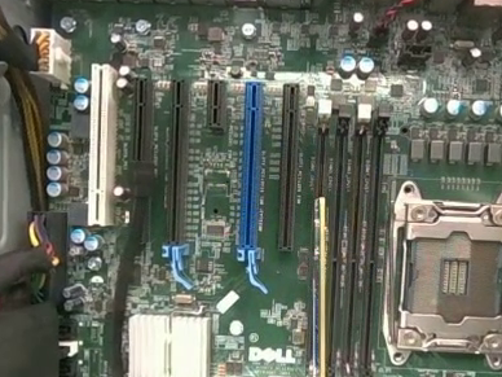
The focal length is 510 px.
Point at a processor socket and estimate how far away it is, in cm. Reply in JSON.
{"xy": [454, 271], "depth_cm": 28.4}
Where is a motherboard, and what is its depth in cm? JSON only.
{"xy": [399, 135], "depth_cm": 28.2}
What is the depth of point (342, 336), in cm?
28.6
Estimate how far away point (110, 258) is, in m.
0.290
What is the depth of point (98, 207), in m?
0.274
